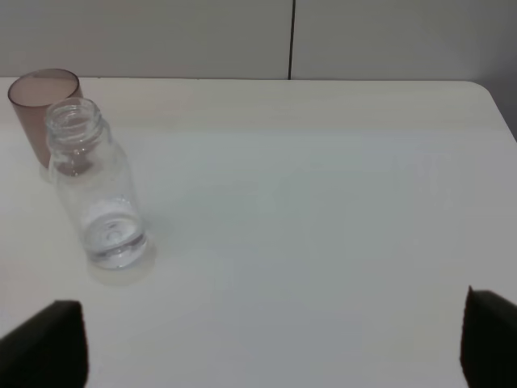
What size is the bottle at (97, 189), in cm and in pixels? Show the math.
Actual size ≈ 15.6 cm
Edges: (58, 102), (130, 262)
Apparent size = √((130 - 58)² + (262 - 102)²) = 175 px
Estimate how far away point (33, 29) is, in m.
0.622
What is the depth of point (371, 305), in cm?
42.8
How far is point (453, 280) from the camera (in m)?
0.447
